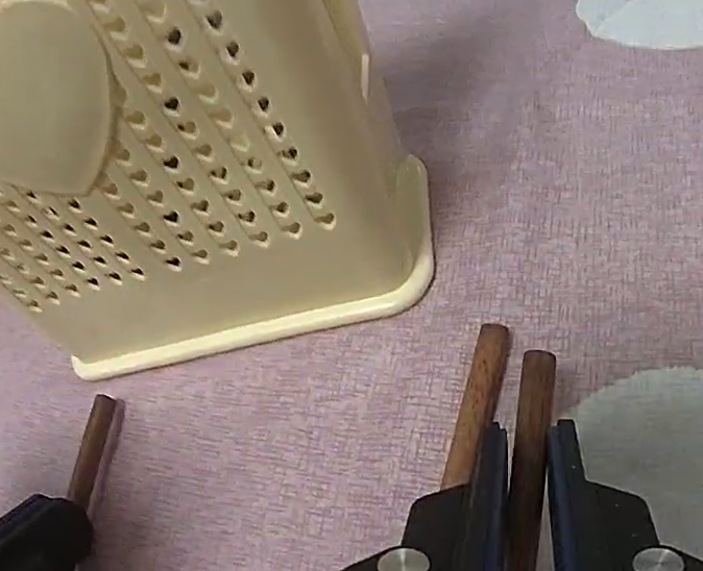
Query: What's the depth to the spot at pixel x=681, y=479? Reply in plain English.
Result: In camera coordinates, the spot at pixel x=681, y=479 has a depth of 119mm.
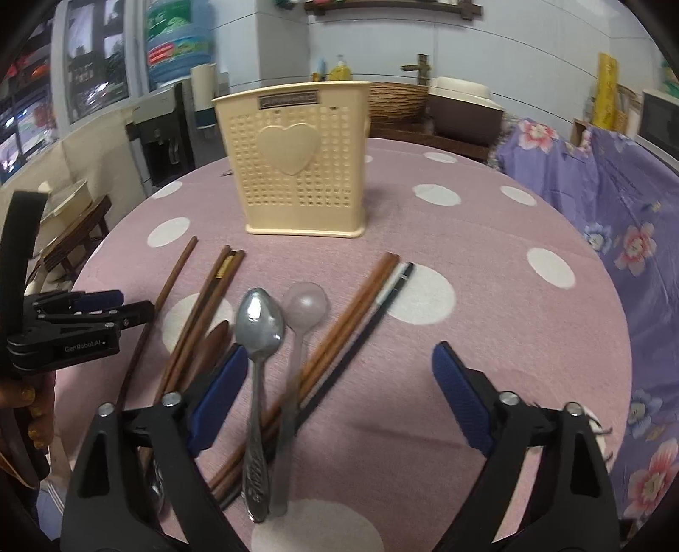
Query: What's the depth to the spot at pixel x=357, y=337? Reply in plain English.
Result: In camera coordinates, the spot at pixel x=357, y=337 has a depth of 180mm.
